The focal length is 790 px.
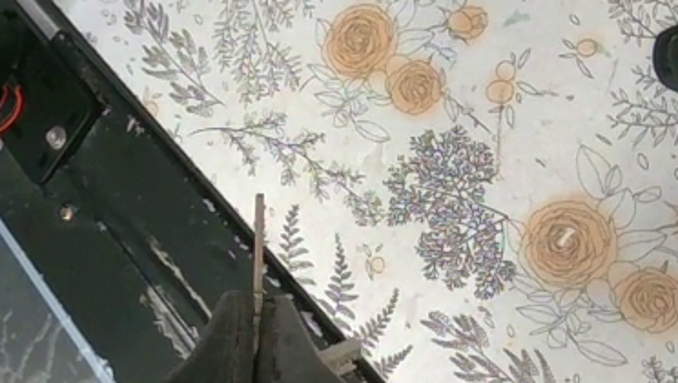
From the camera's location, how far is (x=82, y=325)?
1.542ft

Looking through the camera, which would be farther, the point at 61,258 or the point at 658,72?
the point at 61,258

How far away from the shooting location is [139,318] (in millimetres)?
452

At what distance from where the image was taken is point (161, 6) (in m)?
0.476

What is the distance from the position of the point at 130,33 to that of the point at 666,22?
301 mm

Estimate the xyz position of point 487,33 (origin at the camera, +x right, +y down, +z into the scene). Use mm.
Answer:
(69, -75, 387)

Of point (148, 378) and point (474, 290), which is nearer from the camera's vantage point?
point (474, 290)

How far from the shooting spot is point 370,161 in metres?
0.405

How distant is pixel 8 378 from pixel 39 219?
0.106 metres

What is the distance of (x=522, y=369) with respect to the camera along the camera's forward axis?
1.188ft

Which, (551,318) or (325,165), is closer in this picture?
(551,318)

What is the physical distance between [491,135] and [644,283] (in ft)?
0.308

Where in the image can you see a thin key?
(257, 245)

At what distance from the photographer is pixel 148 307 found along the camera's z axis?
17.71 inches

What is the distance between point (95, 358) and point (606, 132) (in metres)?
0.312

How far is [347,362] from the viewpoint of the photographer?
1.293 feet

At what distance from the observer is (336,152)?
0.414 metres

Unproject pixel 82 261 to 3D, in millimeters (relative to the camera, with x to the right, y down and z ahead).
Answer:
(-160, 44, 476)
